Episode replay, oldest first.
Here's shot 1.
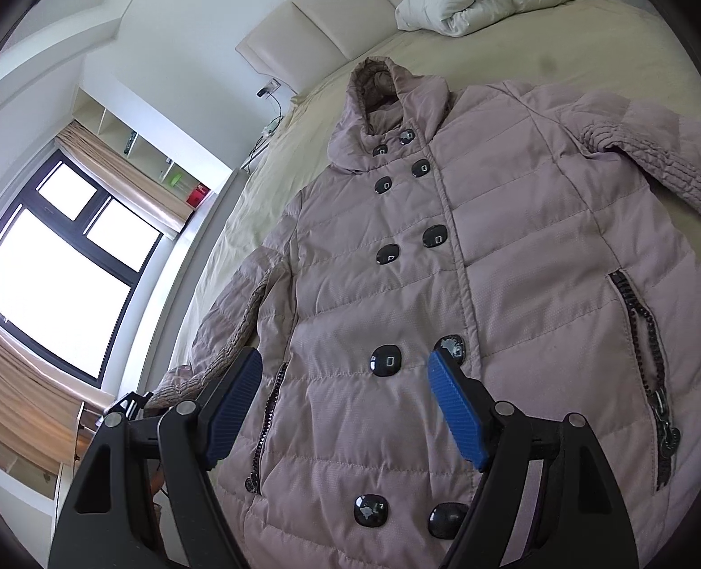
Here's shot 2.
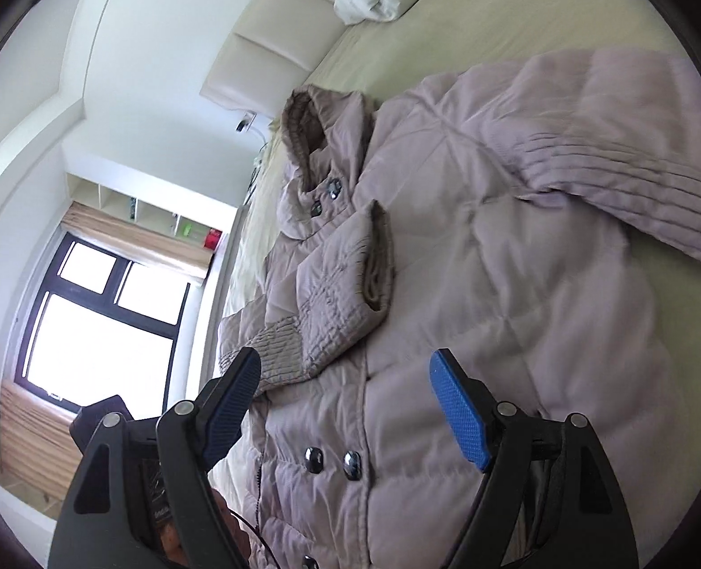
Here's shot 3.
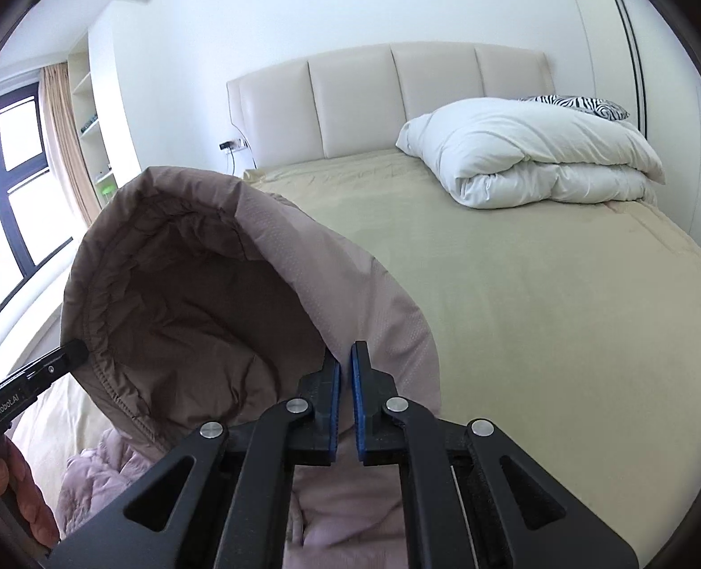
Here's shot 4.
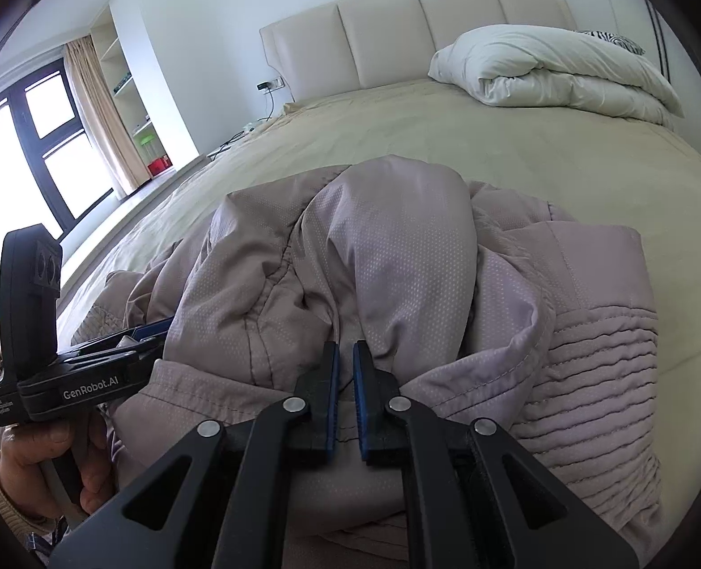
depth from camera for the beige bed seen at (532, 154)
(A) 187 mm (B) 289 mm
(B) 289 mm
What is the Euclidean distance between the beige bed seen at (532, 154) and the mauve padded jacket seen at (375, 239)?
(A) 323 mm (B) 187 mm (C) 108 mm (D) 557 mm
(A) 323 mm
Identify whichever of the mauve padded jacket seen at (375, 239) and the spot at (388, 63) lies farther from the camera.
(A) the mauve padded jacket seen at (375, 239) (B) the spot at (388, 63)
(B) the spot at (388, 63)
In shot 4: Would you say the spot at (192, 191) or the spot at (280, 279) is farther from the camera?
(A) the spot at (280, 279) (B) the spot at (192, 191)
(B) the spot at (192, 191)
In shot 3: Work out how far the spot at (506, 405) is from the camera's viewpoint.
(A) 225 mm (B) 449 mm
(A) 225 mm
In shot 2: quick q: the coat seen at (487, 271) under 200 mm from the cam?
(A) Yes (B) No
(A) Yes
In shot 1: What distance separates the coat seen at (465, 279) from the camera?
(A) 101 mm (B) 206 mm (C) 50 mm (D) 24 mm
(B) 206 mm
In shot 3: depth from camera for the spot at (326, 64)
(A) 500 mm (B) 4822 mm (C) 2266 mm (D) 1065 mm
(D) 1065 mm
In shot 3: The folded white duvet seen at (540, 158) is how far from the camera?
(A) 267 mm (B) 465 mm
(B) 465 mm
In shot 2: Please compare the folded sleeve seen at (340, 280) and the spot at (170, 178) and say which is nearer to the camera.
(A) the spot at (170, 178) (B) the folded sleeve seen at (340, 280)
(B) the folded sleeve seen at (340, 280)
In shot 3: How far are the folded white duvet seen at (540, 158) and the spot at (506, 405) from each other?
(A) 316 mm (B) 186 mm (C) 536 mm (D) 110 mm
(C) 536 mm
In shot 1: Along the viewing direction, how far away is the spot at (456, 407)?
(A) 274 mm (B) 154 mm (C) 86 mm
(C) 86 mm
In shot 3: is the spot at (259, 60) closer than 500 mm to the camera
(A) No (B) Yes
(A) No
